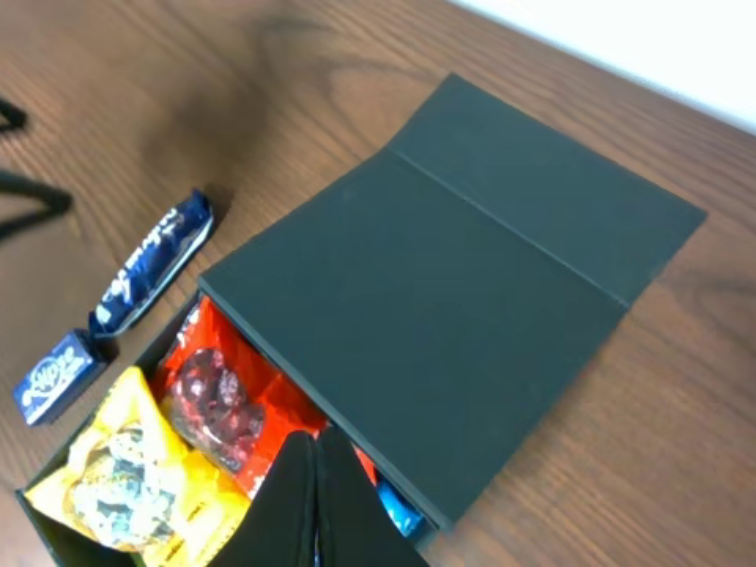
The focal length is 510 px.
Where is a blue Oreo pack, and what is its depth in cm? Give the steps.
Position in the image: (153, 265)
Edge pixels: (94, 336), (206, 201)
Size in the image = √((206 - 94)² + (336 - 201)²) = 175 px
Physical size ≈ 14.4 cm
Distance = focal length · physical size / size in the image = 510 · 14.4 / 175 = 42.0 cm
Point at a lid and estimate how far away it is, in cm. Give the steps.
Position in the image: (433, 292)
Edge pixels: (347, 175), (576, 373)
Size in the image = √((576 - 347)² + (373 - 175)²) = 303 px
Physical size ≈ 20.0 cm
Distance = focal length · physical size / size in the image = 510 · 20.0 / 303 = 33.7 cm
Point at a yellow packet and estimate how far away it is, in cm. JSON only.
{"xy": [140, 493], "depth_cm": 30.5}
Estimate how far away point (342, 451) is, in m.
0.084
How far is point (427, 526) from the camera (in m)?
0.280
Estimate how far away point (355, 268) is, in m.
0.331
